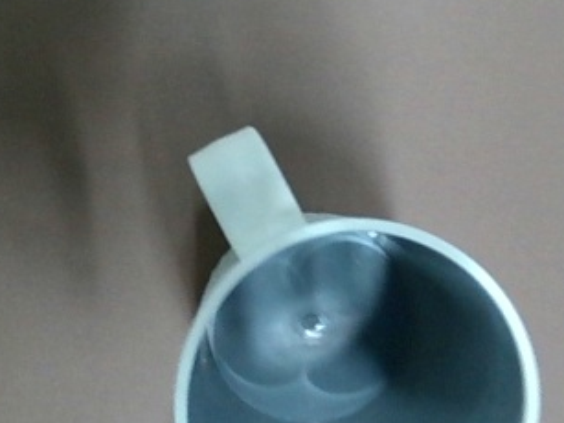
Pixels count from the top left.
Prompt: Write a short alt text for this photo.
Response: A pale mug with a handle, seen from above on a plain brownish surface.

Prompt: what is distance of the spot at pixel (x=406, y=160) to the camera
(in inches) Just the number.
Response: 9.7

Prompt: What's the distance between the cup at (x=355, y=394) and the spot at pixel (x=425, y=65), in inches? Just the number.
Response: 4.5

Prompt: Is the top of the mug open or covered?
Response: The top of the mug is open, so you can see inside it.

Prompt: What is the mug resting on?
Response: a plain brownish surface

